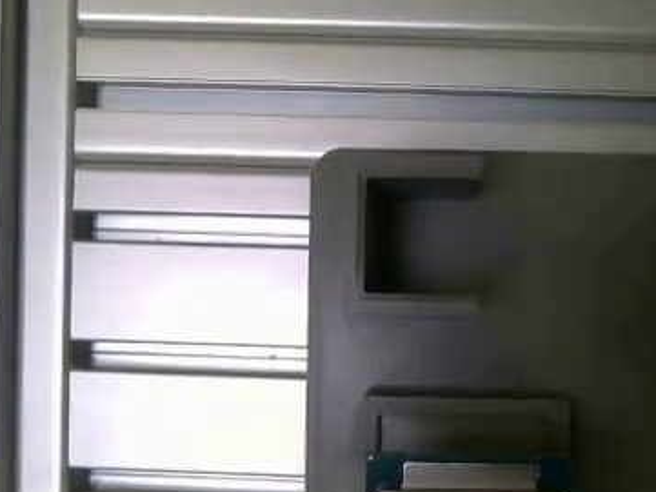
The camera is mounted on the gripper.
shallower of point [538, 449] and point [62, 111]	point [538, 449]
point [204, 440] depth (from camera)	0.221 m
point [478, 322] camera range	0.205 m
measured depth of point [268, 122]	0.225 m
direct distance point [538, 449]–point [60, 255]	0.154 m
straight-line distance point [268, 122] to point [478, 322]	0.087 m
